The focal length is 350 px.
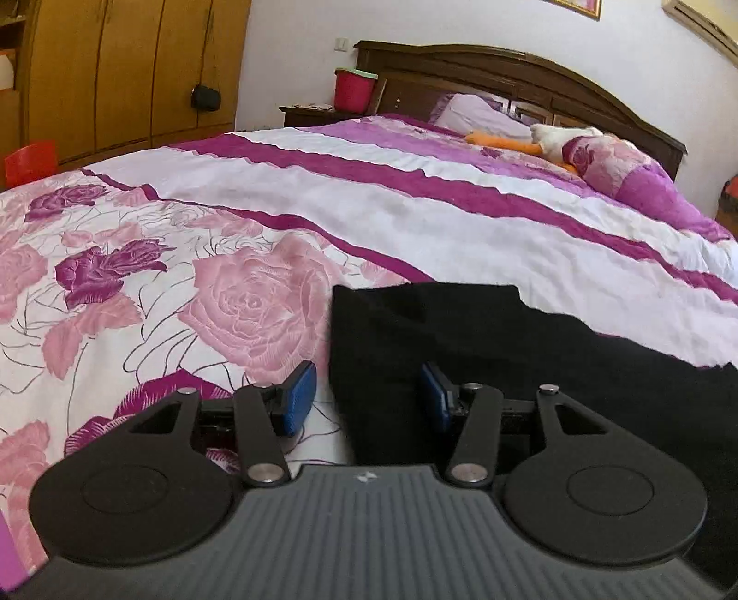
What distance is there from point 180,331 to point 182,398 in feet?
0.238

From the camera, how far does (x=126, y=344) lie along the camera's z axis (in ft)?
0.430

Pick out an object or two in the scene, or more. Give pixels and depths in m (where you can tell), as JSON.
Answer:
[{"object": "black garment", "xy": [485, 341], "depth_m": 0.181}, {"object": "red bucket", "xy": [352, 87], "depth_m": 1.712}, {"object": "dark headboard", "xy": [507, 69], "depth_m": 1.552}, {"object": "red stool", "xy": [32, 161]}]

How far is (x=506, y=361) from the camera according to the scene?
161 mm

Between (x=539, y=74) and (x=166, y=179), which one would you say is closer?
(x=166, y=179)

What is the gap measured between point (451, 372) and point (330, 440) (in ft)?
0.206

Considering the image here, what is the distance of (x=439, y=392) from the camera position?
0.109 m

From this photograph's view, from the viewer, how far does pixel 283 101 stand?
6.876 ft

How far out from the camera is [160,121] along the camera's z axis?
5.234ft

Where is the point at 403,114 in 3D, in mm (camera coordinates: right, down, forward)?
(195, -965, 1737)

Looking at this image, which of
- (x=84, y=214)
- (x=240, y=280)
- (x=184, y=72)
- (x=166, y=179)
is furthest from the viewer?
(x=184, y=72)

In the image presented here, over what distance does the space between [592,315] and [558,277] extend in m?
0.052

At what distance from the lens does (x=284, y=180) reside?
388mm

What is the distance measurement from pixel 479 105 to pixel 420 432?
188.0cm

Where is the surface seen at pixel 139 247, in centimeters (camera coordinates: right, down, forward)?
(-16.9, -3.1, 21.4)

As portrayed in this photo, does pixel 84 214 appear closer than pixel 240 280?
No

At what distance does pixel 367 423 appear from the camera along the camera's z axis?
0.397 ft

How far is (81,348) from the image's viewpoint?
0.123 m
